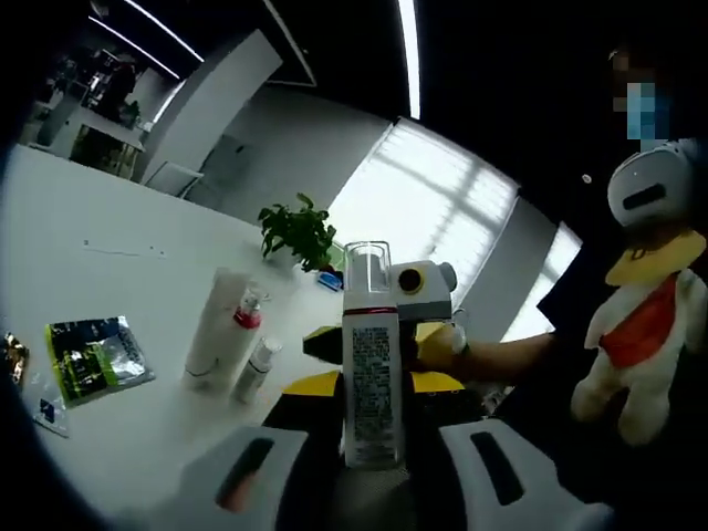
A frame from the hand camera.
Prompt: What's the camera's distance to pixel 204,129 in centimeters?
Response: Along the camera's viewing axis, pixel 204,129 is 199 cm out.

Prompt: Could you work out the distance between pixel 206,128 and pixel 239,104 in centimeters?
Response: Pixel 206,128 and pixel 239,104 are 54 cm apart.

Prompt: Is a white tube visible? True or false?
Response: True.

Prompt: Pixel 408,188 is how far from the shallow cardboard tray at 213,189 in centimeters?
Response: This image doesn't seem to have a shallow cardboard tray in it.

